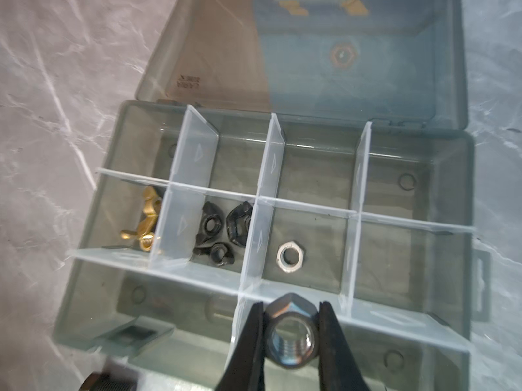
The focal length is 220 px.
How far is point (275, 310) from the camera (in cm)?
7.9
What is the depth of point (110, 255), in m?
0.180
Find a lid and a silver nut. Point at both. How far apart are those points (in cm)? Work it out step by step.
Lid: pixel (350, 60), depth: about 23.4 cm
Silver nut: pixel (291, 315), depth: about 7.7 cm
Difference in the image plane: about 18.1 cm
Depth difference = 23.4 - 7.7 = 15.7 cm
Distance = sqrt(difference in the image plane^2 + depth difference^2) = sqrt(18.1^2 + 15.7^2) = 24.0 cm
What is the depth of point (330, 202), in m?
0.208
